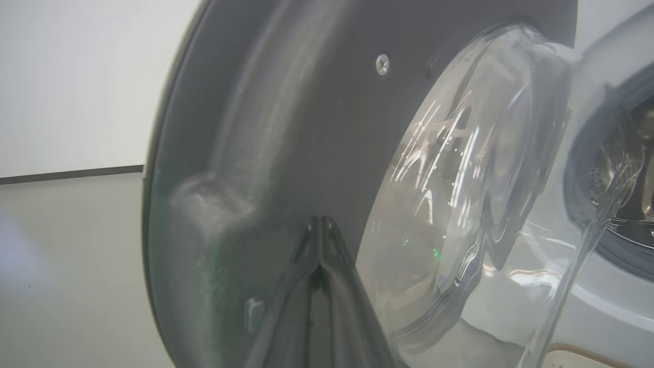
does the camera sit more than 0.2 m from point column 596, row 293 Yes.
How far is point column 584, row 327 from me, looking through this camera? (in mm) 385 mm.
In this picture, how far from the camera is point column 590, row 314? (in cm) 38 cm.
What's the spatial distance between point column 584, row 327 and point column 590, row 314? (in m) 0.03 m.
